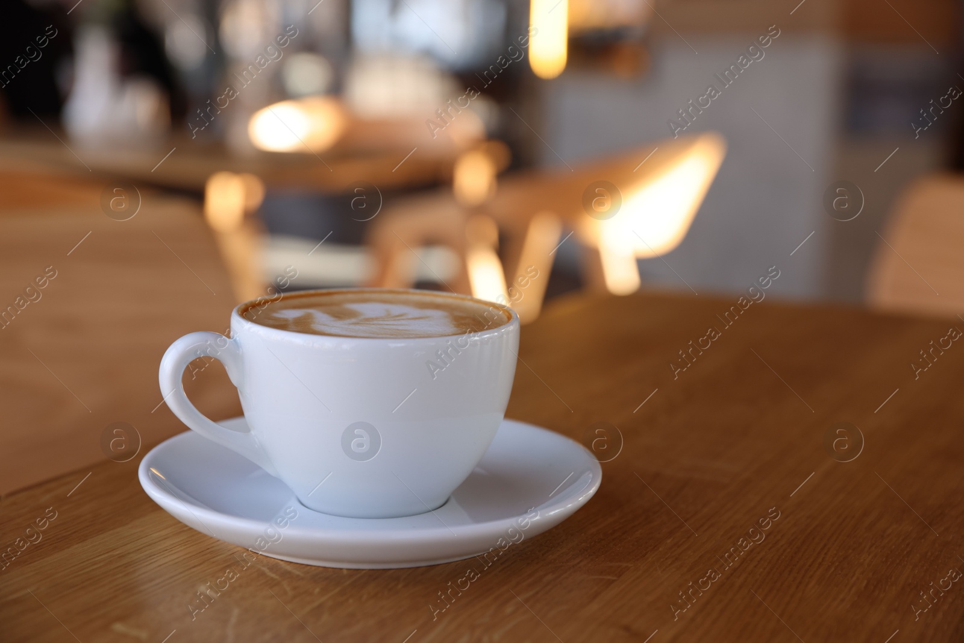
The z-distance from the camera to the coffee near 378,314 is 19.1 inches.
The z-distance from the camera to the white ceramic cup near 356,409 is 17.4 inches.
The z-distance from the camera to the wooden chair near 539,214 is 81.9 inches.
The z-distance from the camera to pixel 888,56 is 103.3 inches.
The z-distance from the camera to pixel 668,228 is 81.0 inches.
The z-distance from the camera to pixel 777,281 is 106.3 inches.
